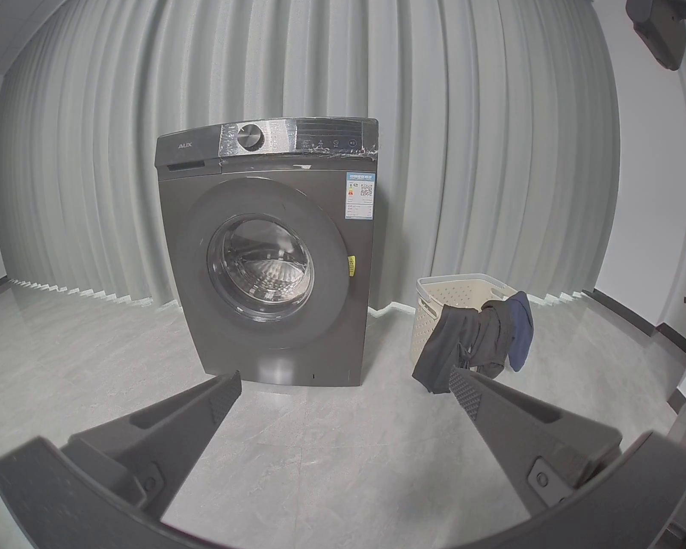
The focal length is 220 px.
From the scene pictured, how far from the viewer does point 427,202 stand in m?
1.050

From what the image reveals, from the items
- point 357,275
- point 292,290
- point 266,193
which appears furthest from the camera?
point 292,290

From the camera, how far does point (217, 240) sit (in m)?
0.555

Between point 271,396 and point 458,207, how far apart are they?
1210 mm

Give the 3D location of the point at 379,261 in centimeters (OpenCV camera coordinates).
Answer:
(18.9, -6.8, 114.3)

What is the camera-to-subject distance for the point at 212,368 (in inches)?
28.77

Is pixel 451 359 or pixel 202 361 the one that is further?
pixel 202 361

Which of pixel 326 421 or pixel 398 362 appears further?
pixel 398 362

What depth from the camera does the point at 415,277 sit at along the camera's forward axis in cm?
121.4

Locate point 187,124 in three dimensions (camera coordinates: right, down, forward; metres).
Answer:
(-0.763, -0.727, 0.806)

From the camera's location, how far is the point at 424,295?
0.749m

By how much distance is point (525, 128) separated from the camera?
2.897ft

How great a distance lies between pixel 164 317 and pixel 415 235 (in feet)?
4.917

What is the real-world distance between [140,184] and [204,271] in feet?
3.071

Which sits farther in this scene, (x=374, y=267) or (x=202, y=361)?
(x=374, y=267)

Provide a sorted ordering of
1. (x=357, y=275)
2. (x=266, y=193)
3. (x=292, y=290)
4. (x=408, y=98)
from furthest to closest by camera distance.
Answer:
(x=408, y=98) > (x=292, y=290) > (x=357, y=275) > (x=266, y=193)

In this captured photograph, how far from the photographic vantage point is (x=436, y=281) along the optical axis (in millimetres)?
864

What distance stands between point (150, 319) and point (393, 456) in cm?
139.1

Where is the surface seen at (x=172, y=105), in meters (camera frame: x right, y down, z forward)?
(-0.887, -0.868, 0.782)

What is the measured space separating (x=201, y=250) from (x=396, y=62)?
3.700 ft

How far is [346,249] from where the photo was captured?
0.522 m

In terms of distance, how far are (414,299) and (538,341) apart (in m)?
0.755

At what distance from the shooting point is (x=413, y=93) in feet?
2.904
